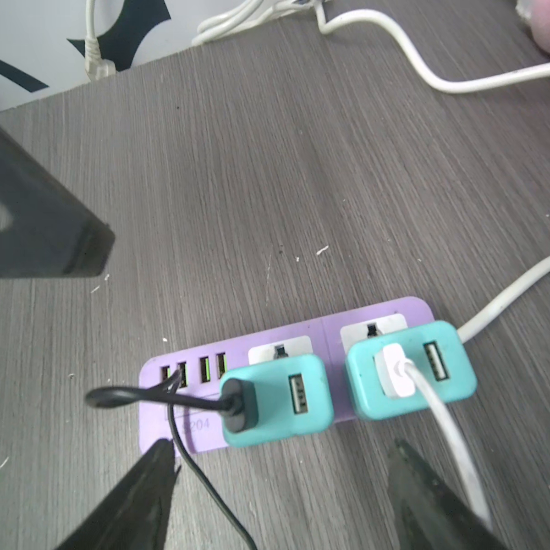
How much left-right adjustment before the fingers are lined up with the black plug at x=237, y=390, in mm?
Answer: left 19 mm
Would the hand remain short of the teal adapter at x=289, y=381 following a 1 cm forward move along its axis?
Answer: yes
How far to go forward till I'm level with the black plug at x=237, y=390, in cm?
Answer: about 1.2 cm
